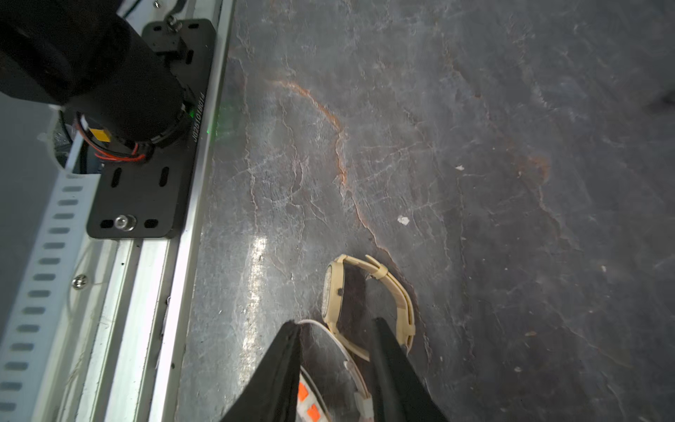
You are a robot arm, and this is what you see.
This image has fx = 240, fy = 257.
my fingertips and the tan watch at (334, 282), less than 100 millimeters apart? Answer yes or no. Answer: yes
